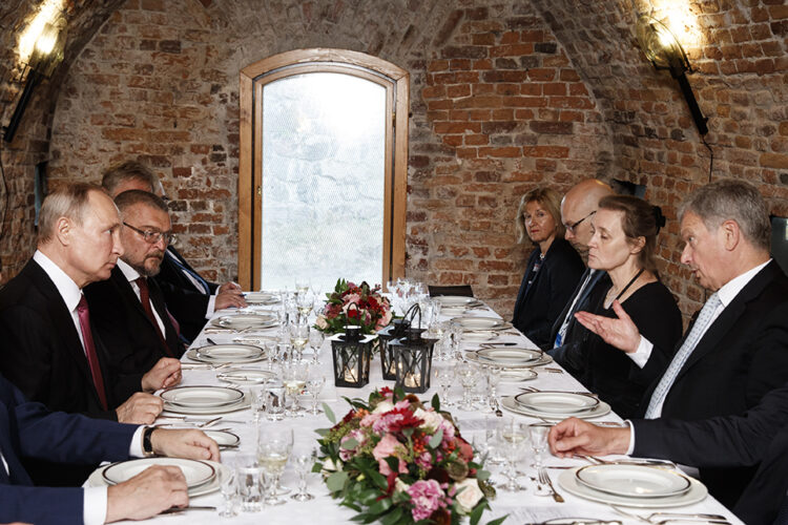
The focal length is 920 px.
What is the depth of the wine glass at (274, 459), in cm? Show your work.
Edge pixels: (277, 424), (268, 504)
Actual span ≈ 17.9 cm
Apparent span = sqrt((277 - 268)^2 + (504 - 424)^2) = 81 px
Depth = focal length * actual span / apparent span = 920 * 17.9 / 81 = 203.3 cm
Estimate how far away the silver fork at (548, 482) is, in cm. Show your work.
Edge pixels: (540, 468), (560, 502)
Actual span ≈ 9.4 cm
Apparent span = sqrt((560 - 540)^2 + (502 - 468)^2) = 39 px
Depth = focal length * actual span / apparent span = 920 * 9.4 / 39 = 221.7 cm
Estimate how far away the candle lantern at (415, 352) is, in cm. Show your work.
Edge pixels: (411, 319), (401, 390)
Actual span ≈ 23.3 cm
Apparent span = sqrt((411 - 401)^2 + (390 - 319)^2) = 72 px
Depth = focal length * actual span / apparent span = 920 * 23.3 / 72 = 297.7 cm
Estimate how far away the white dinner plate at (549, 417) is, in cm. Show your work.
Edge pixels: (503, 407), (612, 413)
Actual span ≈ 33.1 cm
Apparent span = sqrt((612 - 503)^2 + (413 - 407)^2) = 109 px
Depth = focal length * actual span / apparent span = 920 * 33.1 / 109 = 279.4 cm
